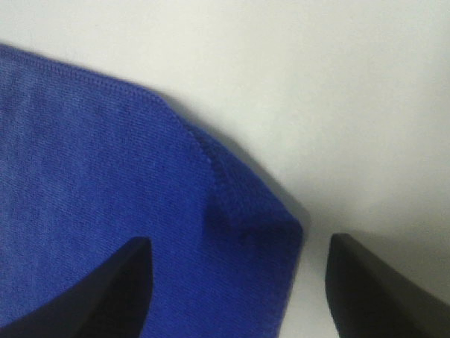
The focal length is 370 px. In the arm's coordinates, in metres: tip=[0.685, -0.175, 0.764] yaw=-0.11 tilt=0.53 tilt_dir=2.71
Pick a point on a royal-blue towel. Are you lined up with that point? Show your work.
Royal-blue towel: pixel (103, 168)
Where the gripper would land: (263, 242)
Offset right in the picture ≈ -0.078 m
Offset up in the picture ≈ 0.020 m
Picture right, in the arm's axes = (cos(yaw), sin(yaw)) = (cos(-0.11), sin(-0.11)) = (0.994, -0.110)
Picture up, in the arm's axes = (-sin(yaw), cos(yaw)) = (0.110, 0.994)
Move = offset right · picture right + offset up · picture up = -0.078 · (0.994, -0.110) + 0.020 · (0.110, 0.994) = (-0.075, 0.028) m
Goal = tip + move = (0.685, -0.175) + (-0.075, 0.028) = (0.610, -0.147) m
Distance to move = √((-0.075)² + 0.028²) = 0.080 m
Lined up (within 0.02 m)? 0.080 ≥ 0.02, so no
